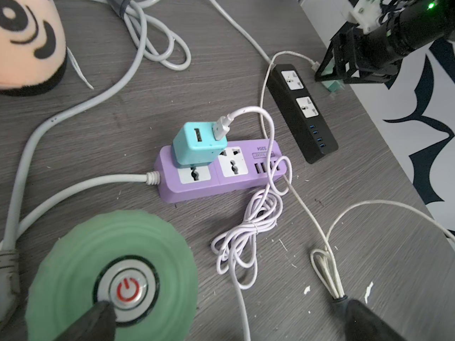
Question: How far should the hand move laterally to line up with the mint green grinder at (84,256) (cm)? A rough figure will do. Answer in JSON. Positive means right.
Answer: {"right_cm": -6}

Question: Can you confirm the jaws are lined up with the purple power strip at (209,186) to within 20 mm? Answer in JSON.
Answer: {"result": false}

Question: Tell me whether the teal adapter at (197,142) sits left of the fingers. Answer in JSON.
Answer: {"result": true}

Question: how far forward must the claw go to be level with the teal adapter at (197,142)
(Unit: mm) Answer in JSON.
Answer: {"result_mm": 134}

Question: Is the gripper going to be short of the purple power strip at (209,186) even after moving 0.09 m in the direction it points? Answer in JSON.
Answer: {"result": true}

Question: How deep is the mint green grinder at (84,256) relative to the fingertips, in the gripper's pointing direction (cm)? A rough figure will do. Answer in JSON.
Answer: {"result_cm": 2}

